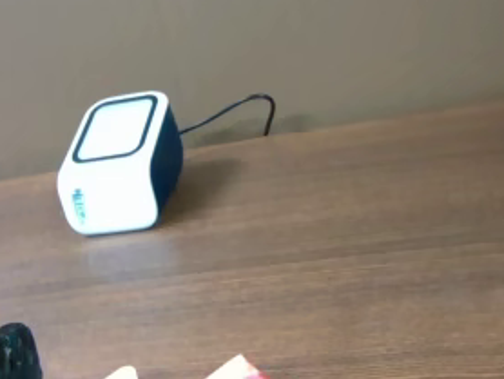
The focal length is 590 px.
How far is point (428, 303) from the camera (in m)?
0.37
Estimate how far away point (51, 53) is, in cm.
63.3
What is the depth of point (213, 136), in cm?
66.4
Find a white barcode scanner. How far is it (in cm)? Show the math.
Pixel: (120, 169)
Edge pixels: (60, 169), (181, 156)
Size in the image = sqrt((181 - 60)**2 + (169 - 156)**2) = 122 px
True size ~ 10.7 cm
Depth = focal length * true size / size in the image = 590 * 10.7 / 122 = 51.7 cm
